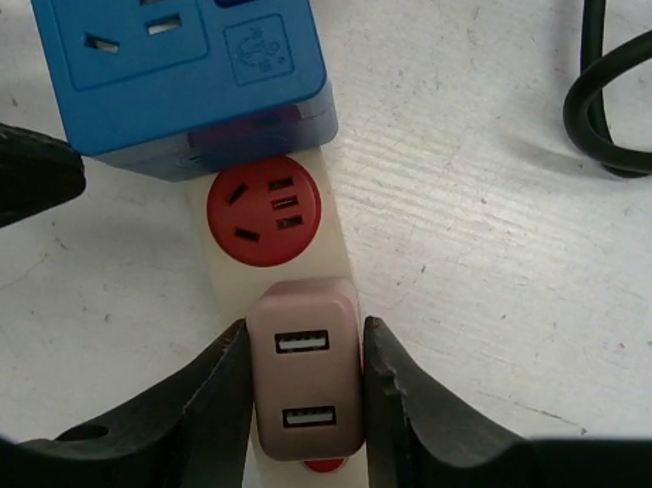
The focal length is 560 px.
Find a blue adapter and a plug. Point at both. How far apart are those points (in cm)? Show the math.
Blue adapter: pixel (180, 37), depth ≈ 11.5 cm
Plug: pixel (301, 323), depth ≈ 12.6 cm
Offset in the image plane ≈ 6.5 cm
Depth offset = 12.6 − 11.5 = 1.1 cm
Total distance = √(offset in the image plane² + depth offset²) = √(6.5² + 1.1²) = 6.6 cm
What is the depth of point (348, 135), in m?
0.204
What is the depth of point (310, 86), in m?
0.114
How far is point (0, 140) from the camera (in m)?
0.105
